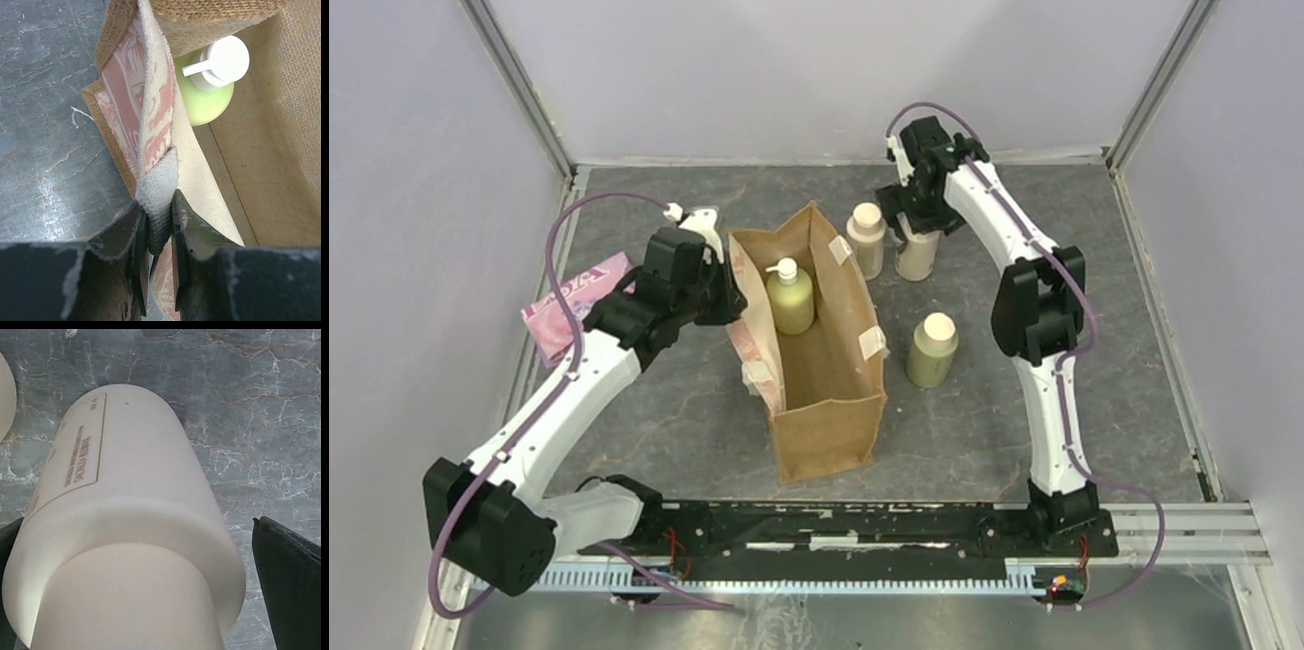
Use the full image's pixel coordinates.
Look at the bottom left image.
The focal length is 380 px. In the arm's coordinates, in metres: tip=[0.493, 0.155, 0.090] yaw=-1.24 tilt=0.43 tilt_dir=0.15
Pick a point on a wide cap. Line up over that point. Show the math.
Wide cap: pixel (127, 615)
Going straight down, the gripper lands at: (133, 458)
Error right in the picture ≈ -0.008 m
Error up in the picture ≈ 0.025 m, after correcting for the viewing angle (in raw pixels, the point is below the landing spot)
Picture right, in the arm's axes = (cos(yaw), sin(yaw)) = (cos(-1.24), sin(-1.24)) = (0.325, -0.946)
Picture up, in the arm's axes = (-sin(yaw), cos(yaw)) = (0.946, 0.325)
Move = error right × picture right + error up × picture up = -0.008 × (0.325, -0.946) + 0.025 × (0.946, 0.325) = (0.021, 0.016) m
New position = tip + move = (0.493, 0.155) + (0.021, 0.016) = (0.514, 0.171) m
Length of the move = √(0.021² + 0.016²) = 0.026 m
Lined up before moving (within 0.02 m)? 0.026 ≥ 0.02, so no
